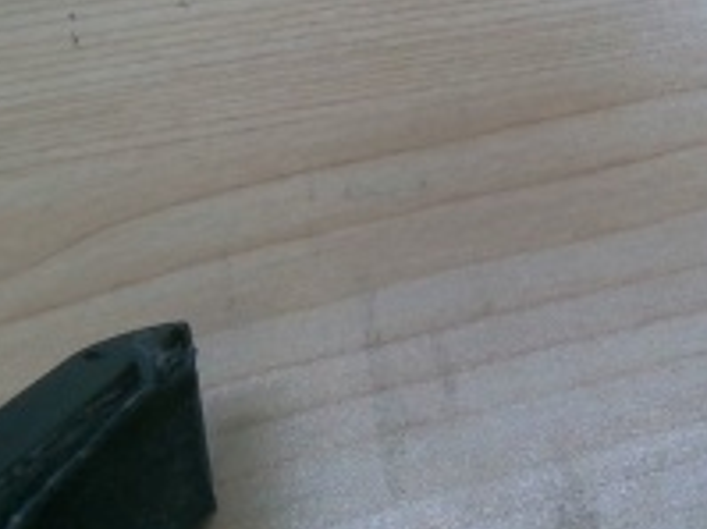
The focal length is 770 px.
In this photo, of the surface at <111, 516> and the surface at <346, 8>, the more distant one is the surface at <346, 8>.
From the lens, the surface at <23, 69> is about 152 millimeters away.
The surface at <147, 470> lies at roughly 82 millimeters from the camera.
Of the surface at <246, 417> and the surface at <179, 33>, the one with the larger depth is the surface at <179, 33>.
